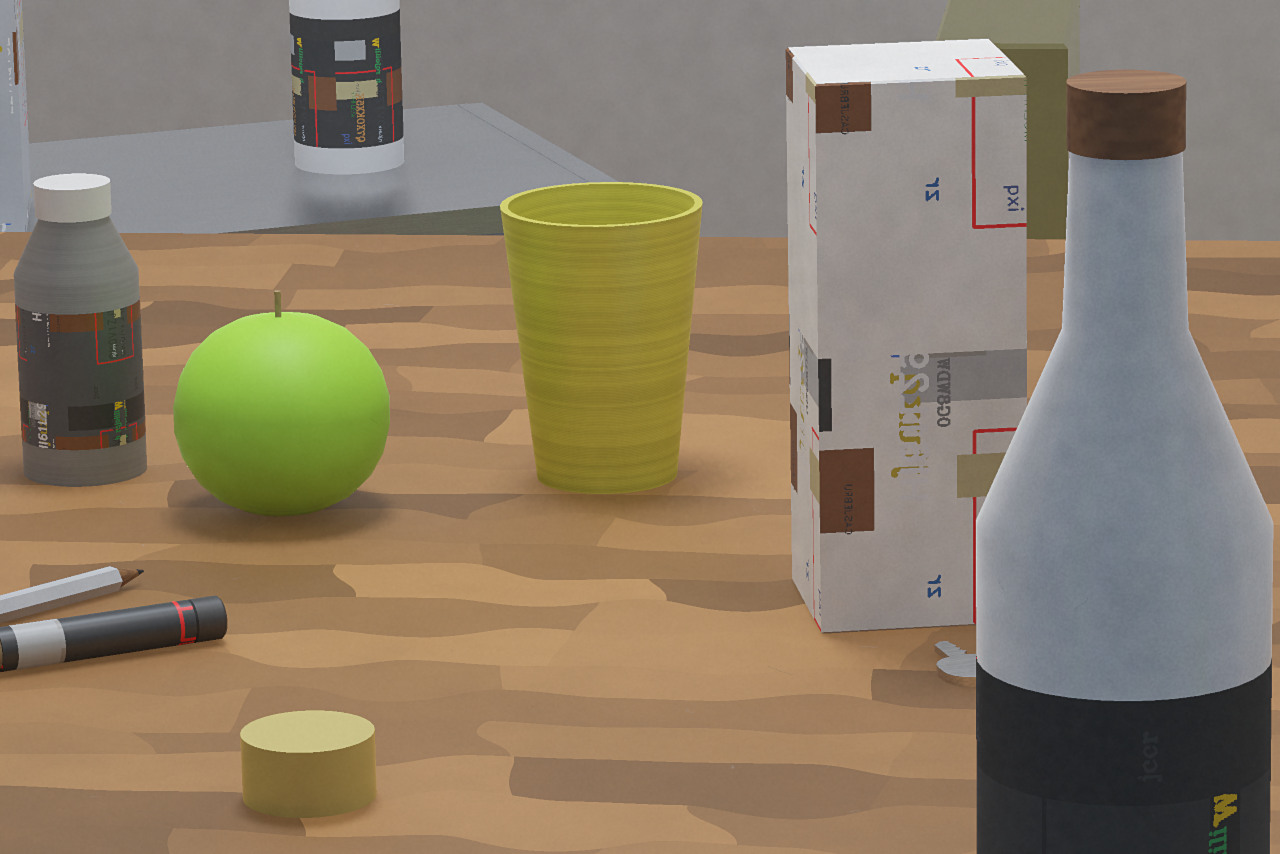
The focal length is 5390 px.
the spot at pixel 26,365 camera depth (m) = 2.12
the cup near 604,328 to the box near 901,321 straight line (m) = 0.21
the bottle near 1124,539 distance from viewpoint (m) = 1.35
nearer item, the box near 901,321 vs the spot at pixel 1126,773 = spot at pixel 1126,773
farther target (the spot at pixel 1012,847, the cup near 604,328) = cup near 604,328
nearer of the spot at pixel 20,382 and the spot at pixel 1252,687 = spot at pixel 1252,687
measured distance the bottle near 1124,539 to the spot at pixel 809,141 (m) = 0.56
